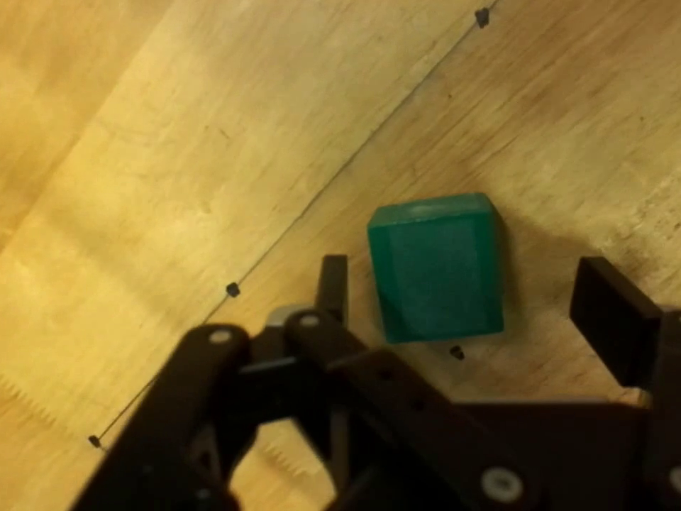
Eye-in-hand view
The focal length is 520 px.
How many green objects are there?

Just one.

How far away does the point at [440, 24] sit from the point where this was shot? Roughly is fine. Tell me briefly.

Roughly 153 millimeters from the viewpoint.

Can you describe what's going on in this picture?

A dark gripper with its jaws open is positioned over a light wooden surface. A green block sits between the jaws, and a thin dark line with small black marks runs diagonally across the wood.

What's the distance from my viewpoint to the green cube at [440, 272]? Roughly is fine. Tell me briefly.

Somewhere near 145 millimeters.

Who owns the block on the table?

The photo doesn't show who owns it.

